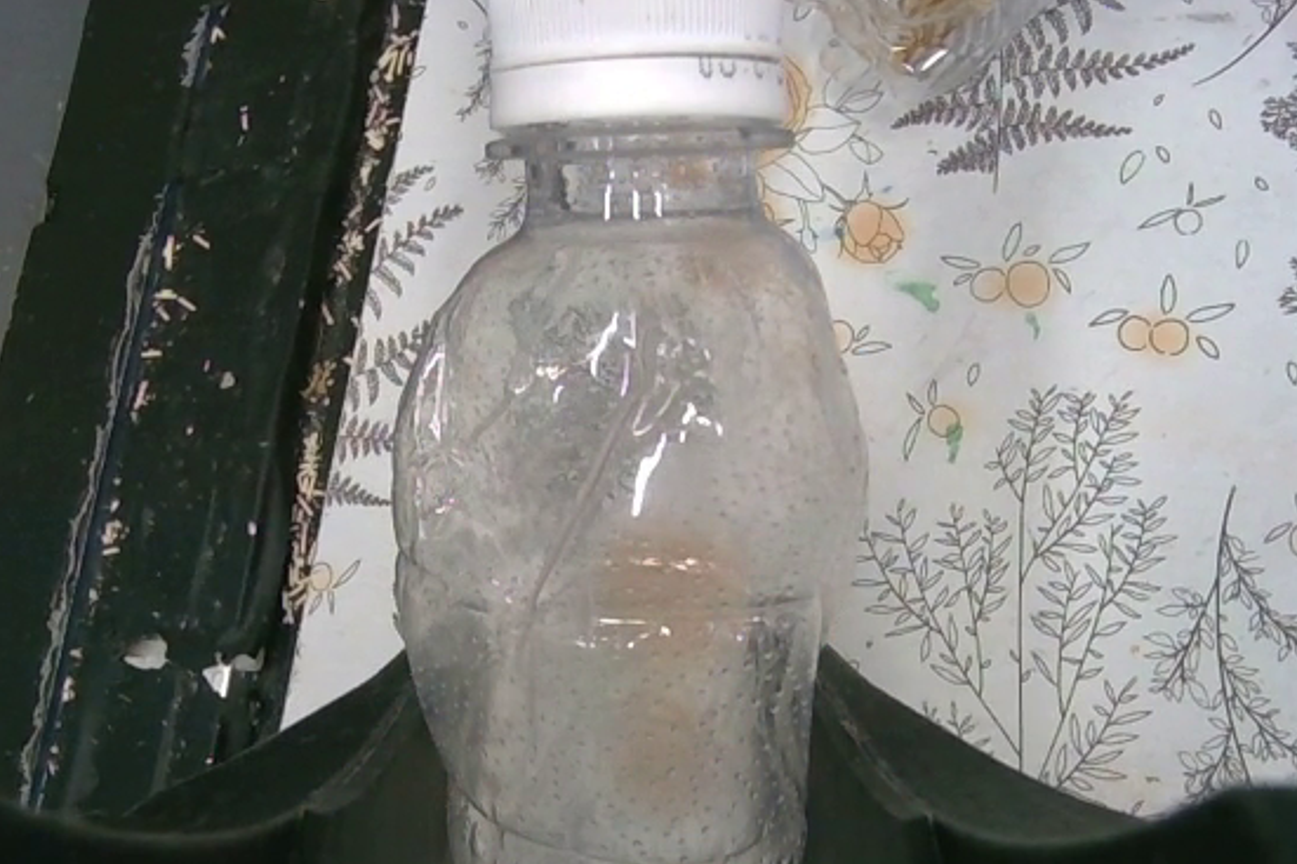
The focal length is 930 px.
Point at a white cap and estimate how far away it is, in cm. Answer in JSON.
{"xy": [615, 27], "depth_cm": 8.1}
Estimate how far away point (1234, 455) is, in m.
0.222
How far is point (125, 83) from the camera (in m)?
0.340
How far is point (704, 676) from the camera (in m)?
0.088
